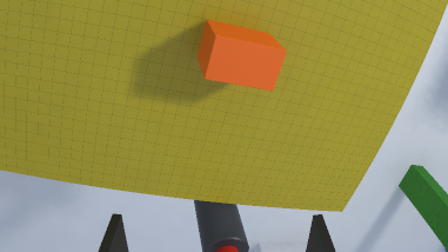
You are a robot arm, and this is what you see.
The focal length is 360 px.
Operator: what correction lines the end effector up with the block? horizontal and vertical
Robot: 2.6 cm to the right / 0.3 cm up.
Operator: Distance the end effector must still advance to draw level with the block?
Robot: Roughly 28.7 cm.
